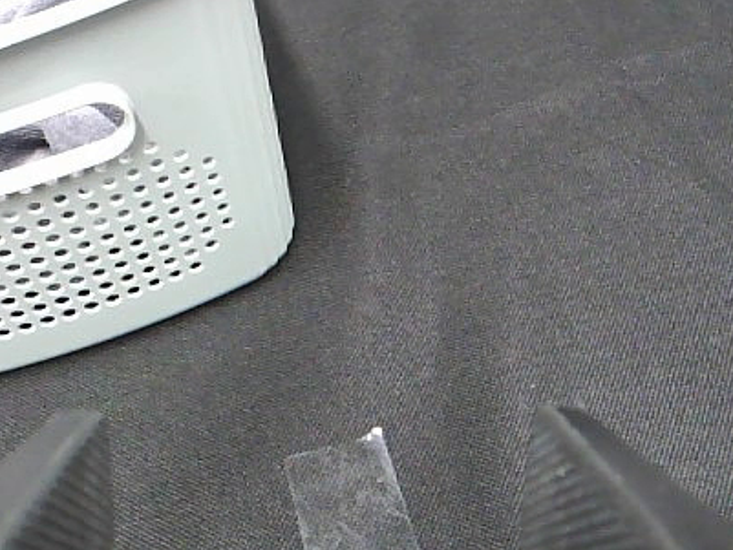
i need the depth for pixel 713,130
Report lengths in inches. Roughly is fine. about 19 inches
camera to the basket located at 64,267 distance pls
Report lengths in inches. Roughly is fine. about 15 inches
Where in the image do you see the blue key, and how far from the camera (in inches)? not in frame
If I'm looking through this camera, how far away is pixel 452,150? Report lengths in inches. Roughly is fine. about 20 inches
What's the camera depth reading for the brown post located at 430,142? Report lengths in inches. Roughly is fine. can't see any brown post
